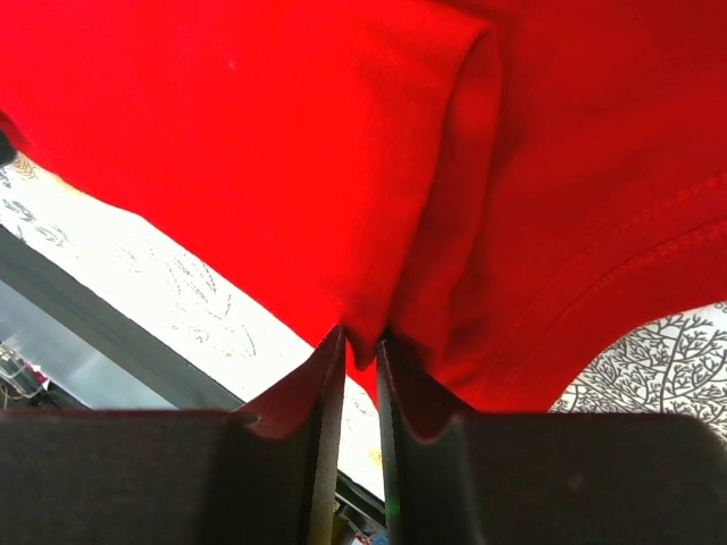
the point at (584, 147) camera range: 8 cm
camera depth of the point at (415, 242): 11 cm
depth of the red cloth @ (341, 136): 10 cm
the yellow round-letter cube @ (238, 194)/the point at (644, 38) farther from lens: Can't see any yellow round-letter cube
